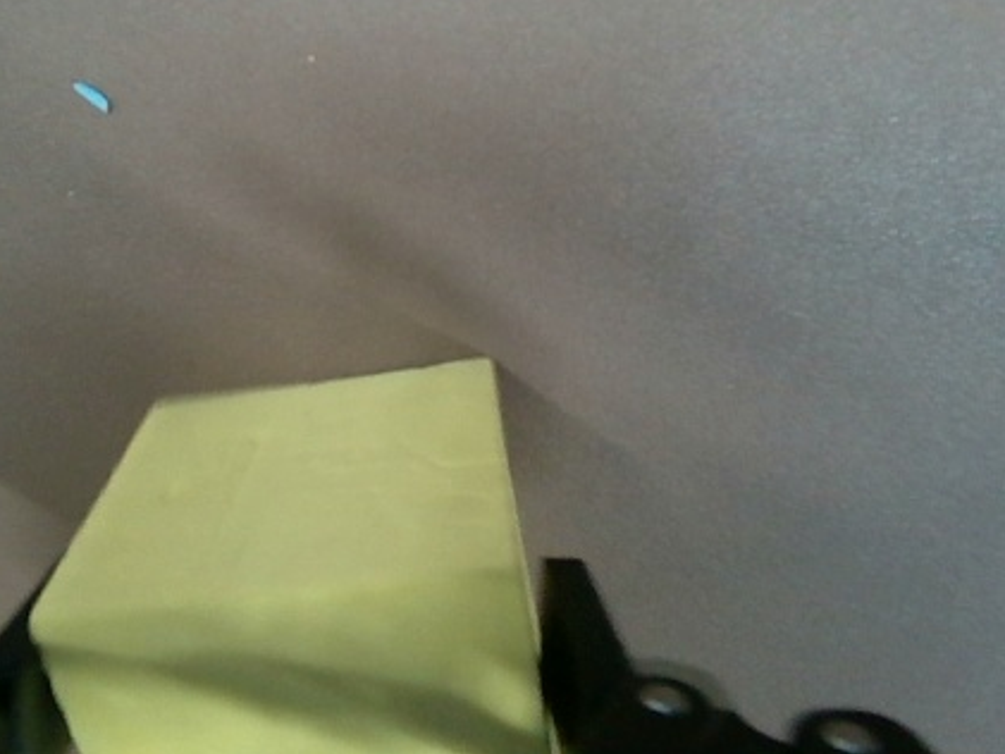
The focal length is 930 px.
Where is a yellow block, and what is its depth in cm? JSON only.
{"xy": [282, 623], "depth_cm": 11.3}
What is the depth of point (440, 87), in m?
0.152
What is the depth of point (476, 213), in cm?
15.8
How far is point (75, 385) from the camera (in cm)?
17.4
